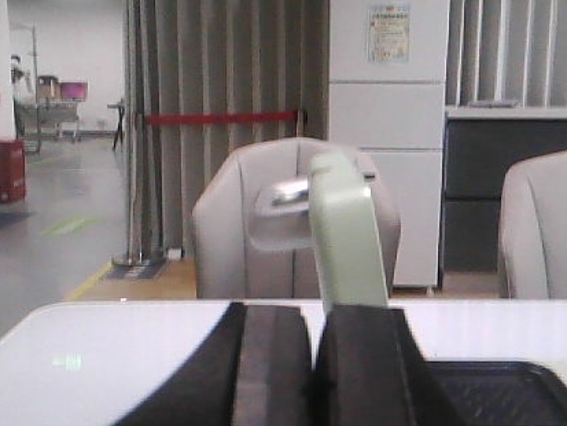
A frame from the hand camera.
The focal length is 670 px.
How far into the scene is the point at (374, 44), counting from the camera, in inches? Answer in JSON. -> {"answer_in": 126.3}
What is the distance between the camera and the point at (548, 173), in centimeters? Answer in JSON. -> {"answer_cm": 138.8}
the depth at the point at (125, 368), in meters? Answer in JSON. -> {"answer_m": 0.740}
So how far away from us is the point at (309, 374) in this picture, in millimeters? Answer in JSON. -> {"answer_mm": 100}
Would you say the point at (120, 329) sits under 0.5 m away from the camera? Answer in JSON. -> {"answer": false}
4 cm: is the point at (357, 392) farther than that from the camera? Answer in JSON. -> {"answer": true}
